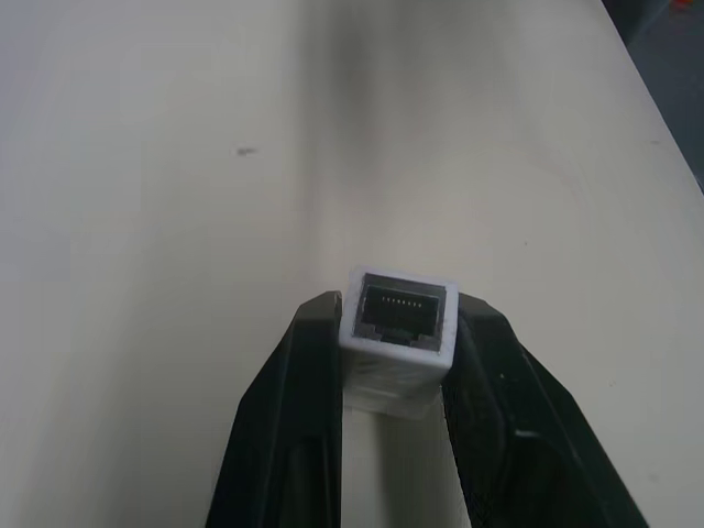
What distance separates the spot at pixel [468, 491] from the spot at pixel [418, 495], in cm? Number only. 2
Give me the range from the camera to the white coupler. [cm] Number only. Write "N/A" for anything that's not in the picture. 8
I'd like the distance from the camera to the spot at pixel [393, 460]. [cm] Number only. 9
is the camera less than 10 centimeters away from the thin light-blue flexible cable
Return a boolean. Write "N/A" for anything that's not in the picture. N/A
